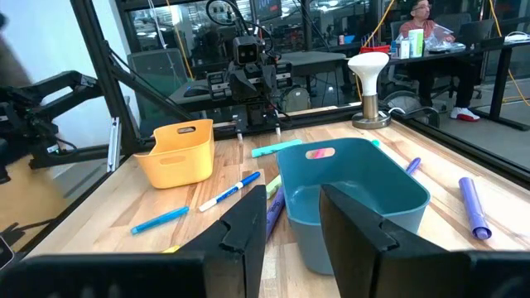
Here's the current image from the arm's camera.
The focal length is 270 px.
(1) Taking the teal bin at (x=358, y=170) as the reference point, is the purple marker at (x=481, y=231) to the right or to the left in the picture?
Solution: right
(2) Say the robot moves its gripper 9 centimeters forward in the direction it's pointing. Would the fingertips end up short of where they'd be level with the purple marker at (x=481, y=231)? Write 1 for yes and 0 for no.
Solution: 1
(3) Looking at the frame, which way is the purple marker at (x=481, y=231) from the teal bin at (x=358, y=170), up or down?
Solution: down
